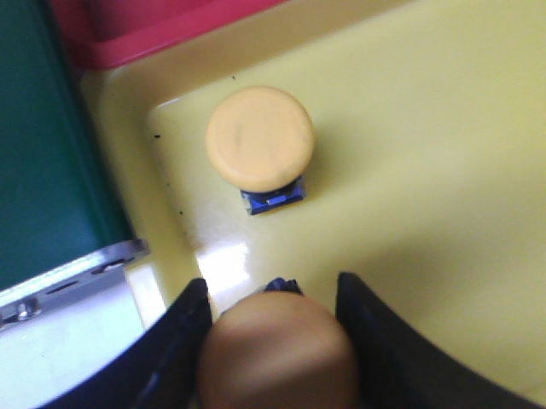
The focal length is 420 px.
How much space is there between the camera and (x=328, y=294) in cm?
20.6

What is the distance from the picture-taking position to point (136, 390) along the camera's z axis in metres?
0.066

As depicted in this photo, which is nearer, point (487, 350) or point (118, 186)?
point (118, 186)

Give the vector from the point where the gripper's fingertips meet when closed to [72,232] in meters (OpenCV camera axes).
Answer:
(-0.069, -0.019, 0.025)

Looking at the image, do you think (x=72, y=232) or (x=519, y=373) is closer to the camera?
(x=72, y=232)

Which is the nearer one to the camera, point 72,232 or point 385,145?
point 72,232

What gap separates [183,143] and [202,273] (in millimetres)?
67

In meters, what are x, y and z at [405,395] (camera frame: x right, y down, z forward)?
(0.020, 0.031, 0.065)

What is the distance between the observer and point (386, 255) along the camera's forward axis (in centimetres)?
20.9

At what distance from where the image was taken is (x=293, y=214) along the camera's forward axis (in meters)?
0.213

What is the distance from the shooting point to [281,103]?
14.0 centimetres

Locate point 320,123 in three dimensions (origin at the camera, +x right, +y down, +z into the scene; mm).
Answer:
(23, -37, 216)

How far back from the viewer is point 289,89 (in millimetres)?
219

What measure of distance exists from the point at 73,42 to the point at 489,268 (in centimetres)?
22.4

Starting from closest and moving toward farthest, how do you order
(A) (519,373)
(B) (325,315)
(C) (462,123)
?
1. (B) (325,315)
2. (A) (519,373)
3. (C) (462,123)

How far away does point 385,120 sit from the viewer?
218 millimetres

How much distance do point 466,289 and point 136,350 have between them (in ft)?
0.573

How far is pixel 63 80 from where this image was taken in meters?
0.165

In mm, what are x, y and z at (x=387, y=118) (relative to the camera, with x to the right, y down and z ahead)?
(59, -41, 219)

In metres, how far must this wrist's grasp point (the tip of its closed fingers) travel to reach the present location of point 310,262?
0.092

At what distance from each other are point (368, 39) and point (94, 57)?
0.138 metres

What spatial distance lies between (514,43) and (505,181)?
0.077 metres

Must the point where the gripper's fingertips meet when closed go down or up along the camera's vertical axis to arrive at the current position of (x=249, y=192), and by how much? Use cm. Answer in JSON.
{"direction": "up", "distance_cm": 3.3}

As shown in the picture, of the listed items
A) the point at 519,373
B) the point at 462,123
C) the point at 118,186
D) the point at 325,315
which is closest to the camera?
the point at 325,315

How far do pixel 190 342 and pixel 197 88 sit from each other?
0.526 feet

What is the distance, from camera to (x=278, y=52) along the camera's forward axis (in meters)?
0.222

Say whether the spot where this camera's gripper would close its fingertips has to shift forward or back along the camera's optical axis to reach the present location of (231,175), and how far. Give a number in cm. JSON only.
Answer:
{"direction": "forward", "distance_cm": 2.2}
